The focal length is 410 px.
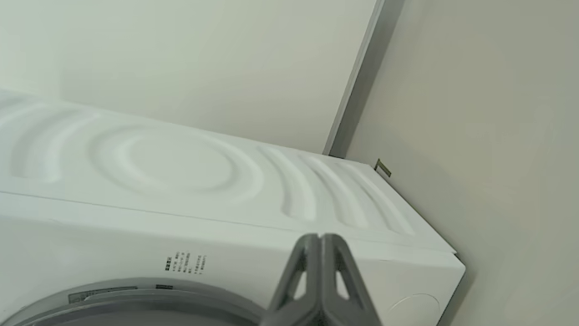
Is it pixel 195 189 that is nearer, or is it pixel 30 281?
pixel 30 281

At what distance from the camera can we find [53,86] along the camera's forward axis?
0.90 m

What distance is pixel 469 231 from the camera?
623 mm

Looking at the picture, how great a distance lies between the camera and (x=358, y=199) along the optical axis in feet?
2.09

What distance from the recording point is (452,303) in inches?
24.50

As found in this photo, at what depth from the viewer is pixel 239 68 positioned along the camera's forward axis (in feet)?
3.17

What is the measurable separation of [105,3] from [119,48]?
87 millimetres

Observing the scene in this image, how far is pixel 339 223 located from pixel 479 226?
229mm

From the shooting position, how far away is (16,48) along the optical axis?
84.5cm

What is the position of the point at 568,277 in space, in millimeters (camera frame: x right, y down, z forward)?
(335, 137, 466)

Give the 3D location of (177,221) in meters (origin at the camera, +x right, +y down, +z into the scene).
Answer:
(-0.125, 0.066, 0.457)

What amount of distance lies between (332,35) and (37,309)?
787 mm

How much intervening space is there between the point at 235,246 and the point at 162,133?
0.800ft

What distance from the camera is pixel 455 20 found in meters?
0.76

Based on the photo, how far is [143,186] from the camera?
1.573 ft

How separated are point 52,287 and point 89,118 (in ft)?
0.88

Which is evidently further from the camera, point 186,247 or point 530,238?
point 530,238

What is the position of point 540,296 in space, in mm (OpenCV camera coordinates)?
(320, 169, 494)

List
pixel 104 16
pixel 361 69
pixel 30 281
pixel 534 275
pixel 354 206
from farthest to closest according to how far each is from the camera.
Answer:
pixel 361 69 > pixel 104 16 > pixel 354 206 > pixel 534 275 > pixel 30 281

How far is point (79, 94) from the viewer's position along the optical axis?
91.9 cm

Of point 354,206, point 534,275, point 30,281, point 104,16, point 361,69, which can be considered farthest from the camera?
point 361,69

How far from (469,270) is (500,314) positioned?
0.264 feet
